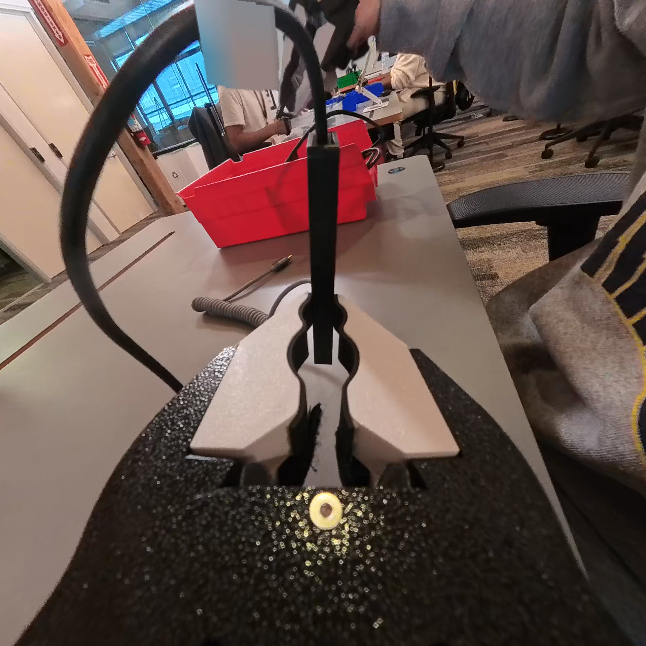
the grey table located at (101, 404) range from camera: 25.6 cm
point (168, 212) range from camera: 340.4 cm
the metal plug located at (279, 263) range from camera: 35.5 cm
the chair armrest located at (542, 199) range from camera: 34.6 cm
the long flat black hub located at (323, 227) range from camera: 10.3 cm
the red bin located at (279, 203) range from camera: 40.4 cm
